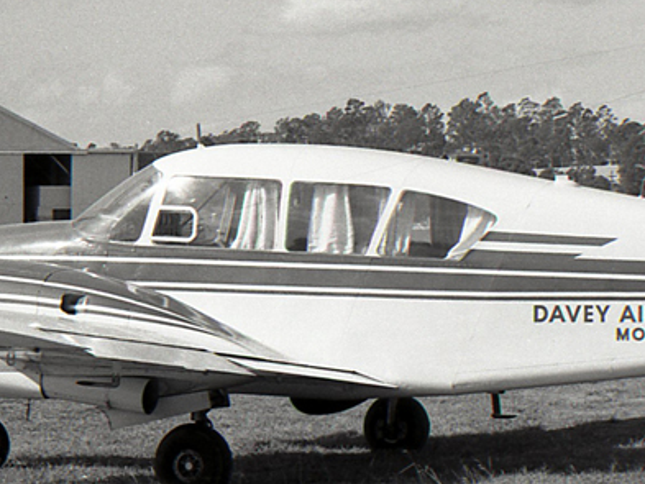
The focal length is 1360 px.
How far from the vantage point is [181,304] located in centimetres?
997

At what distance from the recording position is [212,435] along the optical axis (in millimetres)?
9435

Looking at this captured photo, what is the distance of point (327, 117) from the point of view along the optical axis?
46276 millimetres

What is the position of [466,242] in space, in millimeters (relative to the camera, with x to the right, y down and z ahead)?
(1029, 0, 9641)

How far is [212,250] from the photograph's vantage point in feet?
33.0

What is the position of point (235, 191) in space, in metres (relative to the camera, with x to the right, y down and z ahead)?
(-0.62, -0.37, 10.04)

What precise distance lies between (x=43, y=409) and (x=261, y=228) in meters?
4.72

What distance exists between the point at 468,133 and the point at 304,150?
207ft

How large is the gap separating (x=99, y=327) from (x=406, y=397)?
233 cm

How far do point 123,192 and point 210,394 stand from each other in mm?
1686

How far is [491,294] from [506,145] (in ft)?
193

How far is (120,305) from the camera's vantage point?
9.67 m

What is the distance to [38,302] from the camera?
9.62m

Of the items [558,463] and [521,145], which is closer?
[558,463]

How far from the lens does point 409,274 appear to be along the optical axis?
380 inches

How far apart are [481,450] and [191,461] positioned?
2.90 m

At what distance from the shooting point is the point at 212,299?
9976mm

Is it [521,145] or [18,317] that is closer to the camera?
[18,317]

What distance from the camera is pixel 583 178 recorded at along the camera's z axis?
115 ft

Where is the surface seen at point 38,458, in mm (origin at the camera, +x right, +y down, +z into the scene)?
(-2199, 1694, 10955)
